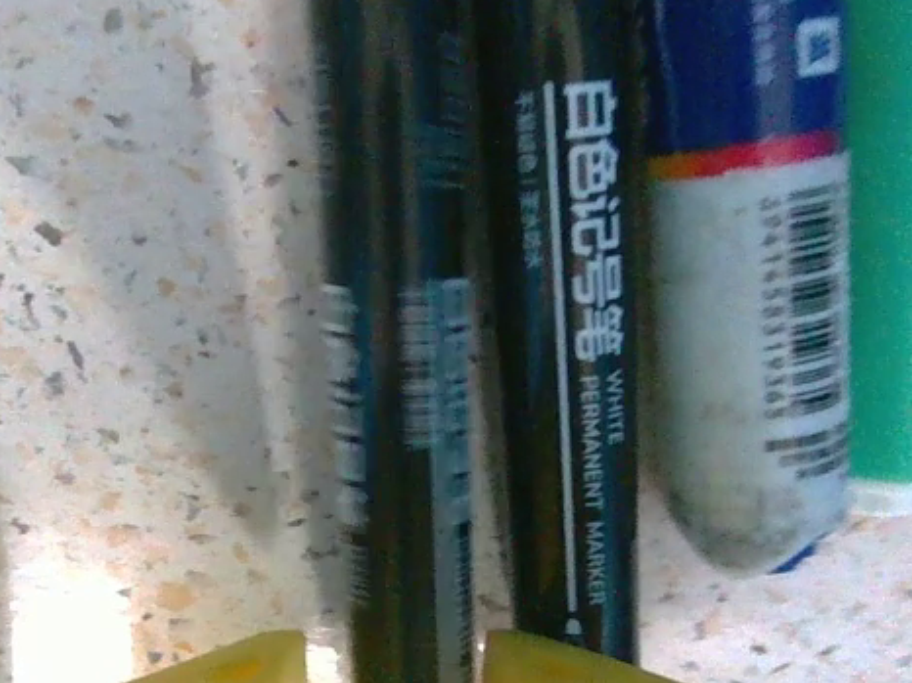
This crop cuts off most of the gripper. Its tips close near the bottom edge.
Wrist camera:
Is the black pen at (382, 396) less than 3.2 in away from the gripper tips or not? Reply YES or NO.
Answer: YES
